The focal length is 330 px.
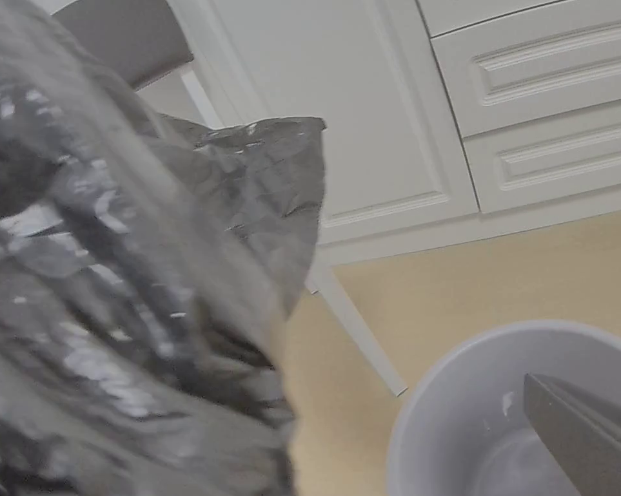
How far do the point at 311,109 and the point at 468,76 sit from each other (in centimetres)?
29.1

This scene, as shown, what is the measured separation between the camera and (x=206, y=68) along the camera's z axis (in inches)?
23.78

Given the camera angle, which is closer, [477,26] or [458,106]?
[477,26]

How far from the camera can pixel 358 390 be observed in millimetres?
576

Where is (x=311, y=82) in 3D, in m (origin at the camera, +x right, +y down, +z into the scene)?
(-0.004, -0.298, 0.562)

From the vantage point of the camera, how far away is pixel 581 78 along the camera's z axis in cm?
38.5

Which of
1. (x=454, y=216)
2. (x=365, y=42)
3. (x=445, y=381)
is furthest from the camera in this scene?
(x=454, y=216)

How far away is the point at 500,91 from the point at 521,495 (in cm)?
59.6

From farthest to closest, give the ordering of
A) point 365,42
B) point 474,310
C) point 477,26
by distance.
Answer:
1. point 474,310
2. point 365,42
3. point 477,26

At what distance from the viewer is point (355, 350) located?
648mm

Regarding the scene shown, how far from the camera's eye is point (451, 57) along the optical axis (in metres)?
0.446

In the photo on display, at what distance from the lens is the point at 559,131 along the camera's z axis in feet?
1.518

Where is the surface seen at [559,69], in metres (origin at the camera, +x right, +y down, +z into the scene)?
(0.386, -0.279, 0.391)

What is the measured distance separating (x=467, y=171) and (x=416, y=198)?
0.397ft

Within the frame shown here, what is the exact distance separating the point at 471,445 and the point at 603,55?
0.600 m

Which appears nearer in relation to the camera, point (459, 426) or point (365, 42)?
point (459, 426)

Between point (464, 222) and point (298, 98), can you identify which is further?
point (464, 222)

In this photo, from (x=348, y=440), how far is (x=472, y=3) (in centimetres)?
71.9

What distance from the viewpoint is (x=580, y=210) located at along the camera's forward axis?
0.552 metres

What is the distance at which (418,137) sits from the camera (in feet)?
1.861

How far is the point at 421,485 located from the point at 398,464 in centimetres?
4.7

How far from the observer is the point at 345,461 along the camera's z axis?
0.487 metres

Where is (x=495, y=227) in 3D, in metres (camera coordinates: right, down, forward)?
(0.398, -0.039, 0.652)
